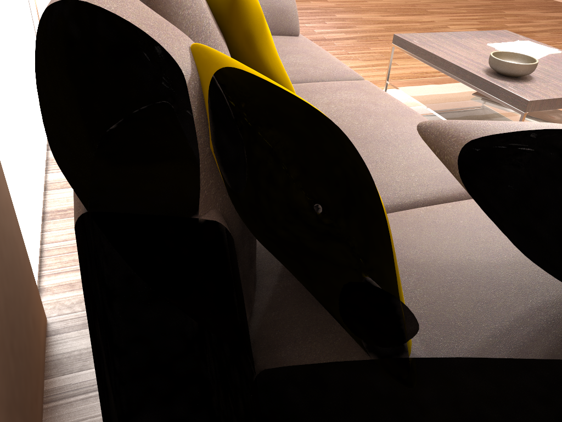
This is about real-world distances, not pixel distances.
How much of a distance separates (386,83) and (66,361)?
7.97 ft

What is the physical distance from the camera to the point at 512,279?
104 centimetres

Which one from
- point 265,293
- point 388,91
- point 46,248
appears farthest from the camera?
point 388,91

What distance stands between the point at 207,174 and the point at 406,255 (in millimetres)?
505

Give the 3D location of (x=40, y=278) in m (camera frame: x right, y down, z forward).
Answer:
(-0.89, 0.25, 1.80)

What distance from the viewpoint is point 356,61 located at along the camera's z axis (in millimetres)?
4351

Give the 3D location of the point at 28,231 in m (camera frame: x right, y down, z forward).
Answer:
(-0.92, 0.08, 1.79)

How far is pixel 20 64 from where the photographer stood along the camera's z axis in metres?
2.20

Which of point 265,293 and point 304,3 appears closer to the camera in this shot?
point 265,293

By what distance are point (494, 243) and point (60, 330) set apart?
1350mm

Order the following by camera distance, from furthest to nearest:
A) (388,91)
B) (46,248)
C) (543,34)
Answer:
1. (543,34)
2. (388,91)
3. (46,248)

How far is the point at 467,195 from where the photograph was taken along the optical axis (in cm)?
142

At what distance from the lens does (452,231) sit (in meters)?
1.20

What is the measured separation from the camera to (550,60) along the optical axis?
264 centimetres

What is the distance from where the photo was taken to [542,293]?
3.30ft

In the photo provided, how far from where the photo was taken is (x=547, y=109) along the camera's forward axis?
2.14 meters

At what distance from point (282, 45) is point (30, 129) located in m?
1.28

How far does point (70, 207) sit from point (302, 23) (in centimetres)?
404

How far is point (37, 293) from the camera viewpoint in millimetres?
1548

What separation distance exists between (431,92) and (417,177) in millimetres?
1708

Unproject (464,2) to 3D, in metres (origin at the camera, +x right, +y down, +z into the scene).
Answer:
(2.69, -3.06, 7.14)

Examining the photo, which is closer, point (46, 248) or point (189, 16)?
point (189, 16)

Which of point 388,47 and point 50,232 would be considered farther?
point 388,47
